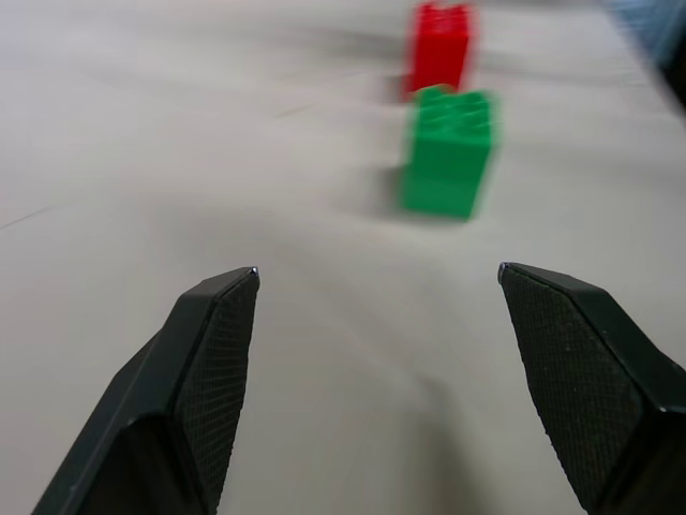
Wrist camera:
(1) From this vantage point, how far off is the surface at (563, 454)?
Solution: approx. 2.9 inches
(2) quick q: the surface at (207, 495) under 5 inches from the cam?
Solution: yes
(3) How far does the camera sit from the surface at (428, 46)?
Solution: approx. 8.2 inches
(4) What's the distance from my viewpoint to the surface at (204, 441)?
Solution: approx. 2.5 inches
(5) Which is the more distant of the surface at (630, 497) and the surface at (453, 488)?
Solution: the surface at (453, 488)
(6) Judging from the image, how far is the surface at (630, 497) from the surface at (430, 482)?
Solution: approx. 2.1 inches
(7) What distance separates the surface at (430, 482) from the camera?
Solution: approx. 4.1 inches
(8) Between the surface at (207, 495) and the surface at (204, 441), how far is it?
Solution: approx. 0.4 inches
